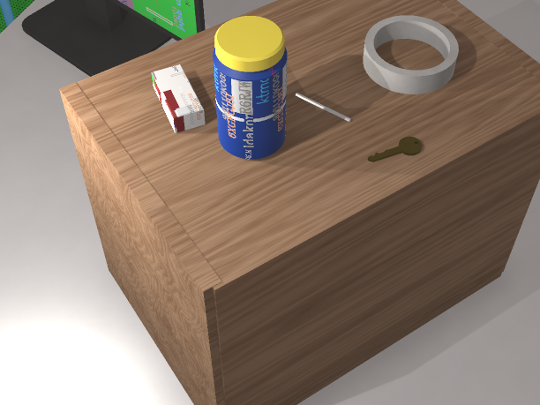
How far is the key at pixel column 402, row 147 from where the picture was taken? Roughly is fine. Tell me briefly.
=> The key at pixel column 402, row 147 sits about 0.74 meters away.
Depth to the jar at pixel column 251, row 86, please. Roughly is fine. Tell me briefly.
=> It's roughly 0.66 meters from the lens.
Where along the depth axis is the spot at pixel column 443, row 271, counting from the camera? Roughly is fine. Tell me briefly.
=> Roughly 0.91 meters from the viewpoint.
Which one's further back, the box at pixel column 178, row 98 or the spot at pixel column 101, row 221? Tell me briefly.
=> That would be the spot at pixel column 101, row 221.
Roughly how far is the box at pixel column 178, row 98 from the jar at pixel column 251, row 86 in the actual scene? Roughly is fine. Tell me briefly.
=> About 0.12 meters, straight-line.
What's the distance to the spot at pixel column 34, row 146 from the camera position? Roughly is fine. Tell me briefly.
=> I'd estimate 1.18 meters.
